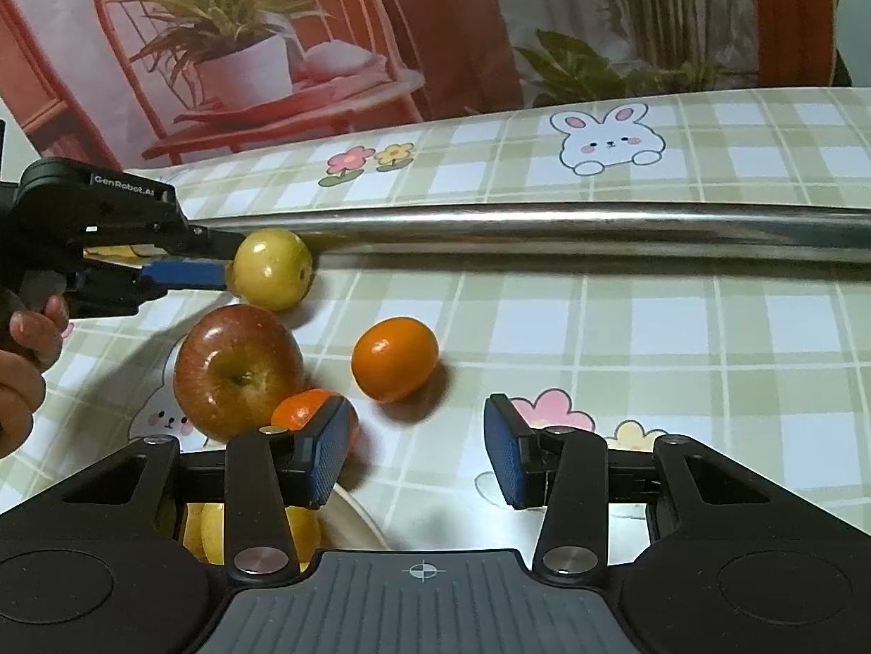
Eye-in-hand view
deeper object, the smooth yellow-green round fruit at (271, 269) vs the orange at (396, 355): the smooth yellow-green round fruit
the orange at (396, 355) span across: 1.6 inches
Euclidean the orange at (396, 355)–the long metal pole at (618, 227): 4.8 inches
